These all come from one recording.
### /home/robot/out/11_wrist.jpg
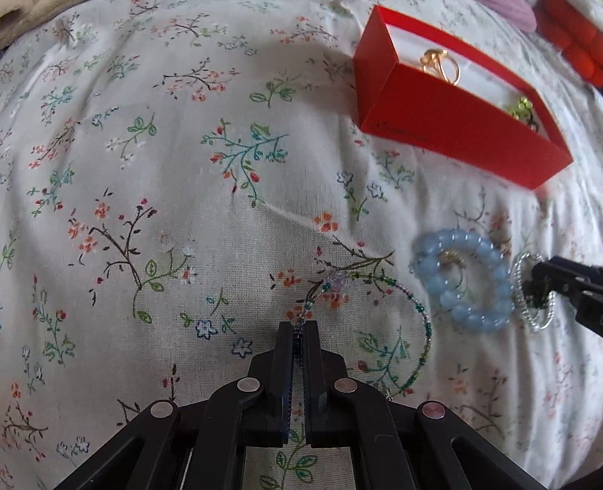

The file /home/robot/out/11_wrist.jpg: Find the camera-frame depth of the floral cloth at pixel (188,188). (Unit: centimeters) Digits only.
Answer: 12.7
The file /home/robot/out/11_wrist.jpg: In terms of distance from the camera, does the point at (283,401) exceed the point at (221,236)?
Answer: no
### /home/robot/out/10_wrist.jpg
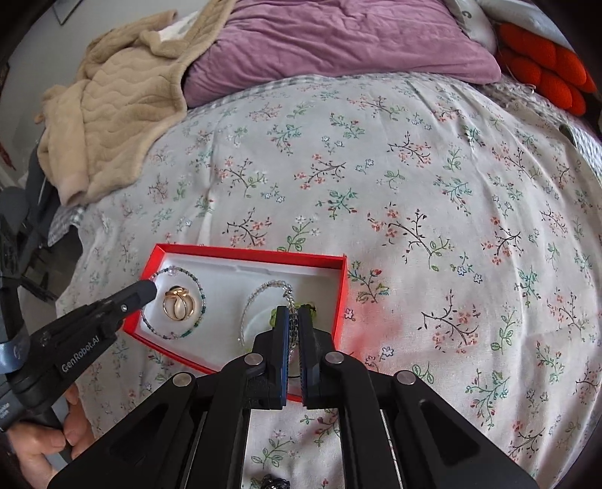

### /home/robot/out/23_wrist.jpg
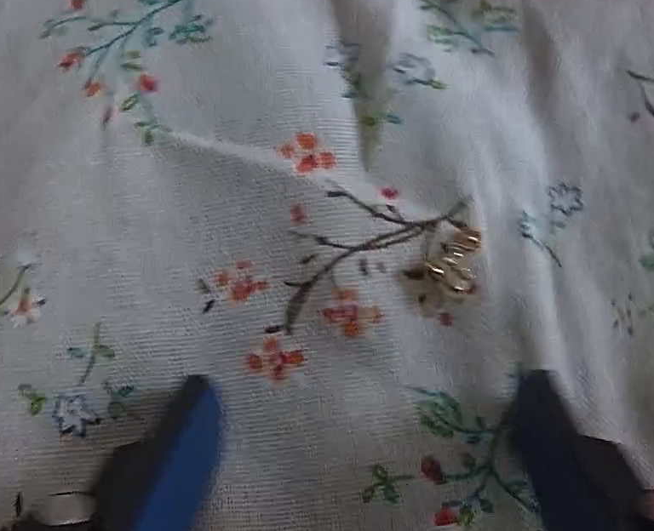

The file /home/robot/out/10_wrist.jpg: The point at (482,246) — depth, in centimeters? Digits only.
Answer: 16.6
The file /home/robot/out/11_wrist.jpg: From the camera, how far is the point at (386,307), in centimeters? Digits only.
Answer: 12.7
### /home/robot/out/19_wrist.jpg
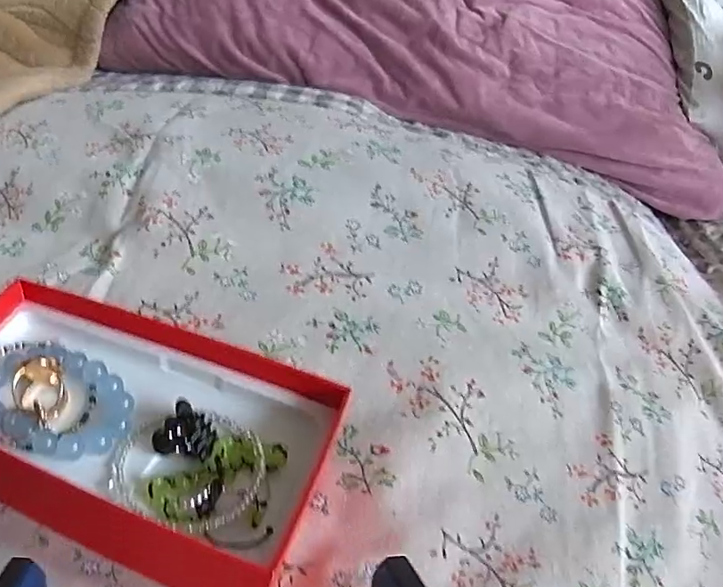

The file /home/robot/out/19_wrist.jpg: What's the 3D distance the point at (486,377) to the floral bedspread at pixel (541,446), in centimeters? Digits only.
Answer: 5.3
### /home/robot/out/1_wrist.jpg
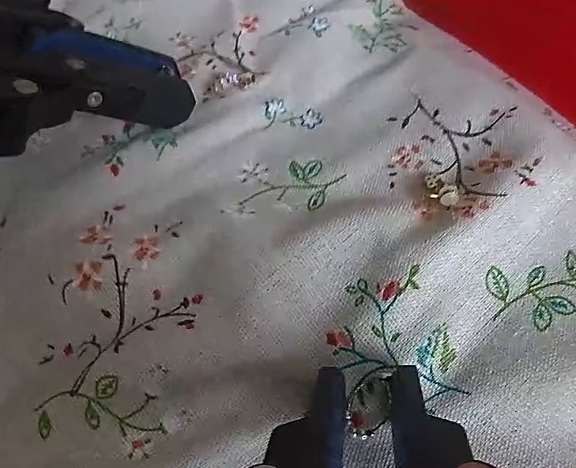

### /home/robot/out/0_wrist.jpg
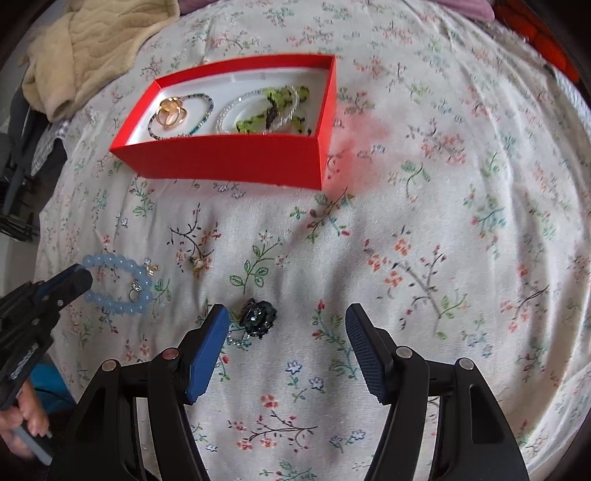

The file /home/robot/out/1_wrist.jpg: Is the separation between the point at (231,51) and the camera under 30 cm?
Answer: yes
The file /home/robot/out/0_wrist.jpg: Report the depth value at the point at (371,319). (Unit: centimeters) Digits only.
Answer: 12.8
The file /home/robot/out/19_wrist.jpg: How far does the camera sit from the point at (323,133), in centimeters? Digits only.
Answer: 47.2
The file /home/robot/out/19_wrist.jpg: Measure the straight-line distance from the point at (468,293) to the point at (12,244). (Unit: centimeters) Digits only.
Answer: 33.3
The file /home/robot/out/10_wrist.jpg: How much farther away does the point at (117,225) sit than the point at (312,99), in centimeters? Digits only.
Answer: 8.4
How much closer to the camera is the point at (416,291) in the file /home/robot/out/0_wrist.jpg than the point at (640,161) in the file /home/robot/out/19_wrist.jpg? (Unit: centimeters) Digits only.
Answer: 48.0
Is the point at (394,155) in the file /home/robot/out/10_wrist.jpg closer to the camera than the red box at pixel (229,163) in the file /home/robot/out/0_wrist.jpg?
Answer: no
